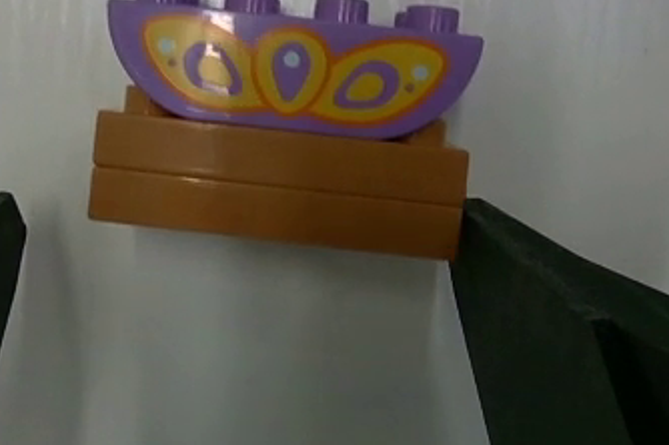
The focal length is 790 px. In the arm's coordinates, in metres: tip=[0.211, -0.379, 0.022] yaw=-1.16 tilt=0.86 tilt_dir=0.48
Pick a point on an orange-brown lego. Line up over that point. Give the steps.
Orange-brown lego: pixel (279, 187)
Spot straight below the gripper: (230, 219)
Gap right in the picture ~ 0.010 m
Gap up in the picture ~ 0.008 m
Picture right, in the arm's axes = (cos(yaw), sin(yaw)) = (cos(-1.16), sin(-1.16)) = (0.399, -0.917)
Picture up, in the arm's axes = (-sin(yaw), cos(yaw)) = (0.917, 0.399)
Move = gap right * picture right + gap up * picture up = 0.010 * (0.399, -0.917) + 0.008 * (0.917, 0.399) = (0.011, -0.006) m
Goal = tip + move = (0.211, -0.379) + (0.011, -0.006) = (0.222, -0.385) m
Distance to move = sqrt(0.011**2 + (-0.006)**2) = 0.013 m
Lined up before moving (within 0.02 m)? 0.013 < 0.02, so yes
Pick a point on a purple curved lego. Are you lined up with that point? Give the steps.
Purple curved lego: pixel (293, 59)
Spot straight below the gripper: (230, 219)
Gap right in the picture ~ 0.013 m
Gap up in the picture ~ 0.029 m
Picture right, in the arm's axes = (cos(yaw), sin(yaw)) = (cos(-1.16), sin(-1.16)) = (0.399, -0.917)
Picture up, in the arm's axes = (-sin(yaw), cos(yaw)) = (0.917, 0.399)
Move = gap right * picture right + gap up * picture up = 0.013 * (0.399, -0.917) + 0.029 * (0.917, 0.399) = (0.032, 0.000) m
Goal = tip + move = (0.211, -0.379) + (0.032, 0.000) = (0.243, -0.379) m
Distance to move = sqrt(0.032**2 + 0.000**2) = 0.032 m
Lined up (within 0.02 m)? 0.032 >= 0.02, so no
